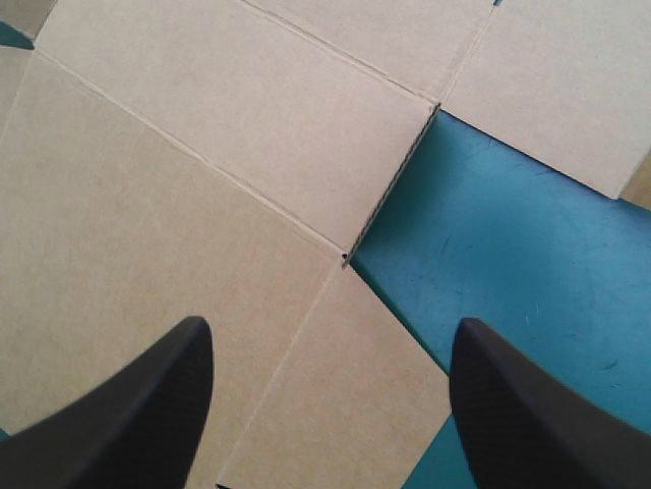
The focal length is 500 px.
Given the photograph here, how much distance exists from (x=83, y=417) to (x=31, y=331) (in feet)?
1.189

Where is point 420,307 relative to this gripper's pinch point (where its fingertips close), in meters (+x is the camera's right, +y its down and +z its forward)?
(0.055, 0.018, 0.171)

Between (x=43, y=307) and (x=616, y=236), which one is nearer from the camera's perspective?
(x=616, y=236)

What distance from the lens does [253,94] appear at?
0.321m

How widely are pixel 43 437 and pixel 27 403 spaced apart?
0.383 meters

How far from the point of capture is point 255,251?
32.3 centimetres

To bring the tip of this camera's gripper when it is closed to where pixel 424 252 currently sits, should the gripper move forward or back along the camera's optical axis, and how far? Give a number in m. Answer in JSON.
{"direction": "forward", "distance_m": 0.169}

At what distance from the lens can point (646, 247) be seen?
25.5 centimetres

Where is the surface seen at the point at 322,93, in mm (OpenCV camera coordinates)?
(-1, -78, 307)

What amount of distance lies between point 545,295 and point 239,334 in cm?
18.6

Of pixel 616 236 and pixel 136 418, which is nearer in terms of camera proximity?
pixel 136 418

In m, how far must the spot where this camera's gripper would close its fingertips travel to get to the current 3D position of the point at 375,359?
0.187

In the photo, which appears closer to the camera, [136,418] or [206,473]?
[136,418]

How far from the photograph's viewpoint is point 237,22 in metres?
0.324

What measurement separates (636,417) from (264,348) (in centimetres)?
20.9

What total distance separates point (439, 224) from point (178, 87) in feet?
0.638

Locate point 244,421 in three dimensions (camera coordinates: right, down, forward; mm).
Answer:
(-52, 130, 330)

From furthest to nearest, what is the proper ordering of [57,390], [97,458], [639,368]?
1. [57,390]
2. [639,368]
3. [97,458]

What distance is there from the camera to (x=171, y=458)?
0.314ft

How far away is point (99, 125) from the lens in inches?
14.12

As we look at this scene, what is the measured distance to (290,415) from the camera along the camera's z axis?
1.047ft

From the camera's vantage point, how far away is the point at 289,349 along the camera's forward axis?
0.318 m

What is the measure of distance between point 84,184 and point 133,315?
0.100 meters

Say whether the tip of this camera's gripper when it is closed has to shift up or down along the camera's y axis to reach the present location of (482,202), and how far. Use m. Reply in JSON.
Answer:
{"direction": "up", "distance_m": 0.043}

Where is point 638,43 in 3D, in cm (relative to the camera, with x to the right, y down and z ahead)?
(15.8, -8.9, 25.4)

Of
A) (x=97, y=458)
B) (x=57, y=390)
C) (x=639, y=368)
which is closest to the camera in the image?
(x=97, y=458)

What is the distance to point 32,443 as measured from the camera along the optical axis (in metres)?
0.069
